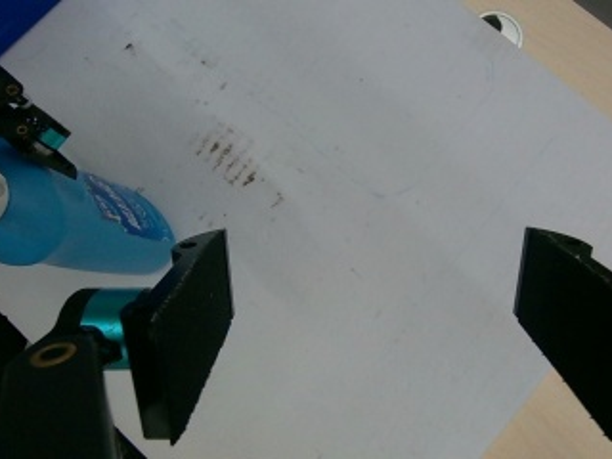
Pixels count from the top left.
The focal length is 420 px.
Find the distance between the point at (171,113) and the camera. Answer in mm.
Roughly 402 millimetres.
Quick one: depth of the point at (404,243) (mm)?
Roughly 370 millimetres.
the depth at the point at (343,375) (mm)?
Roughly 359 millimetres.
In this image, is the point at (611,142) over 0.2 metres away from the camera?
Yes.
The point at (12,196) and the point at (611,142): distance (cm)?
Roughly 46.2 centimetres.
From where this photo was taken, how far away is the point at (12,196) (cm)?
Roughly 21.4 centimetres.
